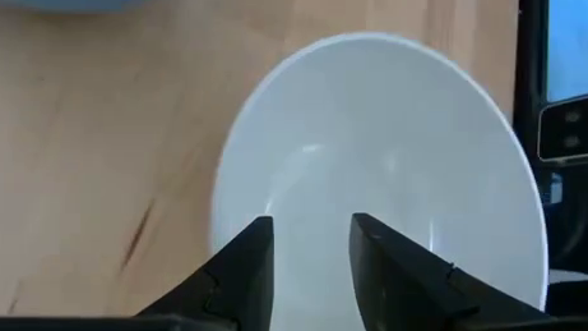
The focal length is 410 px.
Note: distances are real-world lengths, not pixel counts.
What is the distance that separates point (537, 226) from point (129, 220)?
7.24 inches

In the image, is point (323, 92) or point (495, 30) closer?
point (323, 92)

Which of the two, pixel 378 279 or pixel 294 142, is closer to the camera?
pixel 378 279

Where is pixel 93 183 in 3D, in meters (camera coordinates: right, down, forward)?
(-0.091, 0.008, 0.181)

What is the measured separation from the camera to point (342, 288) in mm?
217

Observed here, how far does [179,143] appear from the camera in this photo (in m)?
0.203

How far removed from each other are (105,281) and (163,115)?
82mm

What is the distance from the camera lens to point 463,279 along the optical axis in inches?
2.85

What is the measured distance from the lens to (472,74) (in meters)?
0.319

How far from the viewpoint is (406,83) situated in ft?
0.629

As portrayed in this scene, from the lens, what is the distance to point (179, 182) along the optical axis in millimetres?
199

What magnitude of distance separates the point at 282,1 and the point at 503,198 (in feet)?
0.539

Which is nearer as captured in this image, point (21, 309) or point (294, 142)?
point (21, 309)

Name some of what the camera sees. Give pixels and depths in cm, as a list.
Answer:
- white bowl [392,146]: 21.5 cm

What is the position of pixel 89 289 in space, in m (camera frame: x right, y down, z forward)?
(-0.088, 0.053, 0.171)

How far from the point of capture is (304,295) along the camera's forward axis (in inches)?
8.16

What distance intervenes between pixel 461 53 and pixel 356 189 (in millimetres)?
167

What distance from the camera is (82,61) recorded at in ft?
0.619
